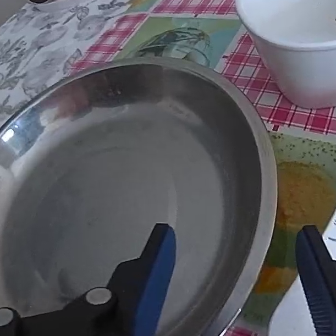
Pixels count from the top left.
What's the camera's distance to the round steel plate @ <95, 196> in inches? 9.0 inches
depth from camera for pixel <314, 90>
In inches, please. 7.3 inches
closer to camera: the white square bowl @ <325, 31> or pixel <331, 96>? pixel <331, 96>
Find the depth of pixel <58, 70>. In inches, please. 13.9 inches
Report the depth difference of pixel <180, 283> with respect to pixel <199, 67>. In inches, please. -1.7 inches
